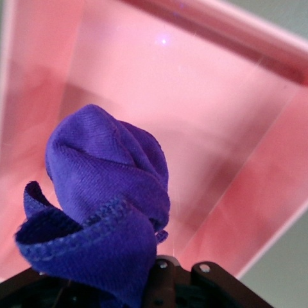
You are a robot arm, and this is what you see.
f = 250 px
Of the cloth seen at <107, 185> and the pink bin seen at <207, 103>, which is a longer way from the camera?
The pink bin.
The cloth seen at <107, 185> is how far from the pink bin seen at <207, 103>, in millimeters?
183 millimeters.
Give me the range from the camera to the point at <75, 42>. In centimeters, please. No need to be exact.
24 centimeters.
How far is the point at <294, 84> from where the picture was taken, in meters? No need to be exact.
0.25 meters.
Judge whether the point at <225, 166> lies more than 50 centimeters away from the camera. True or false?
False.
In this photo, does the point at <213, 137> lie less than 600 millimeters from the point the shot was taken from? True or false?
True.
